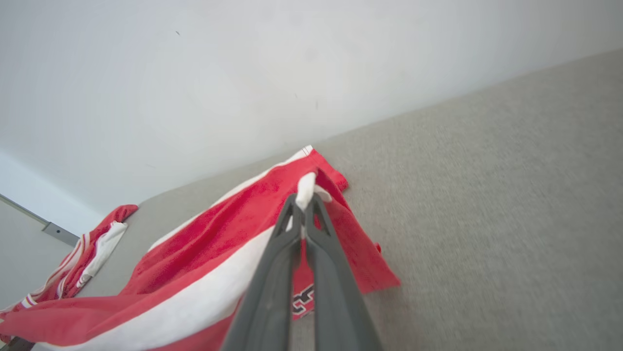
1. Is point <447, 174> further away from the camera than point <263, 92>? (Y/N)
N
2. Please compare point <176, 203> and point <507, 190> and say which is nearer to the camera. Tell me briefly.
Point <507, 190>, by the look of it.
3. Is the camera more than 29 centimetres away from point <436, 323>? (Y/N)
N
